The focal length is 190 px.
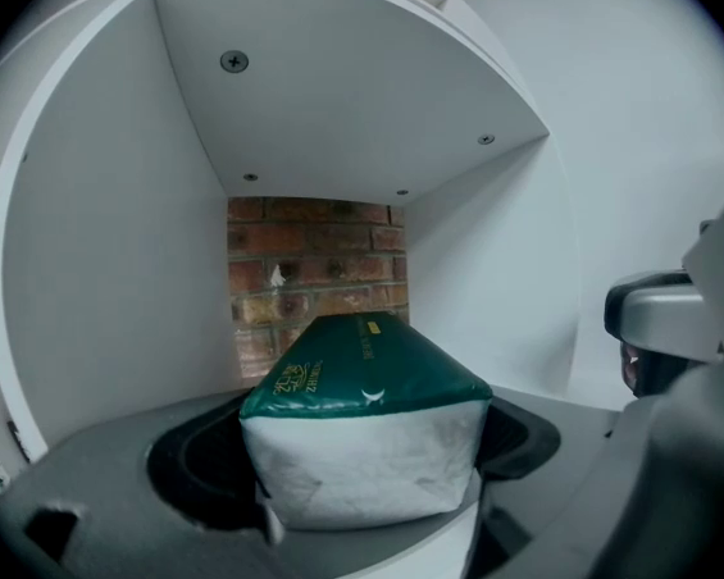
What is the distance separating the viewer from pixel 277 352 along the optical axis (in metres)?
0.31

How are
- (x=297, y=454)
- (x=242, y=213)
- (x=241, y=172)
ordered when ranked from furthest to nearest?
(x=242, y=213) > (x=241, y=172) > (x=297, y=454)

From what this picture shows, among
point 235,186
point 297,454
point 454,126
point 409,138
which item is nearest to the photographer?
point 297,454

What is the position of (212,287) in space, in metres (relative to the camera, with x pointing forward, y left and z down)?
(0.152, 0.137, -0.002)

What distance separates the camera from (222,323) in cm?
17.2

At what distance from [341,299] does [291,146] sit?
0.847ft

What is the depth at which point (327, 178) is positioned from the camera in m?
0.20

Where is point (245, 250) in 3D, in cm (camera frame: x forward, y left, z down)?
(28.2, 18.7, -6.4)

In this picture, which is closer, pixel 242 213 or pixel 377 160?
pixel 377 160

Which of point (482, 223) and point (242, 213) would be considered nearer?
point (482, 223)

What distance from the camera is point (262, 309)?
0.30m

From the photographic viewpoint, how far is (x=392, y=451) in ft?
0.22

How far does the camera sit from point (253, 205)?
28.3cm

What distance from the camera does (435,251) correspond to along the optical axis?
0.820 feet

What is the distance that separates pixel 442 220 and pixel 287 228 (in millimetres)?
242

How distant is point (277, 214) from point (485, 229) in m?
0.30

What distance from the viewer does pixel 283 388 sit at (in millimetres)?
73

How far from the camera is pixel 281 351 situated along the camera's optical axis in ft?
1.01

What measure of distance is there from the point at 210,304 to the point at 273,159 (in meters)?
0.14

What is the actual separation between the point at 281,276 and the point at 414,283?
0.22 metres

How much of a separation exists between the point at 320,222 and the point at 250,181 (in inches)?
6.40

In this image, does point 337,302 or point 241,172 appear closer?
point 241,172

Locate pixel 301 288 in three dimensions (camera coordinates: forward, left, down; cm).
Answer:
(32.3, 10.3, -0.1)
